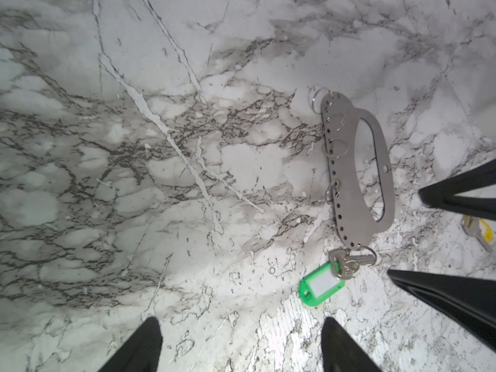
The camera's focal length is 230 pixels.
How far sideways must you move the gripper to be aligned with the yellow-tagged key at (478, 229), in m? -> 0.291m to the right
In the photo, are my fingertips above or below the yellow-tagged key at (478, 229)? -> below
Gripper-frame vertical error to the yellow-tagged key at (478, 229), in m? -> 0.067m down
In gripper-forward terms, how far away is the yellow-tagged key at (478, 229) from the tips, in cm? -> 16.8cm
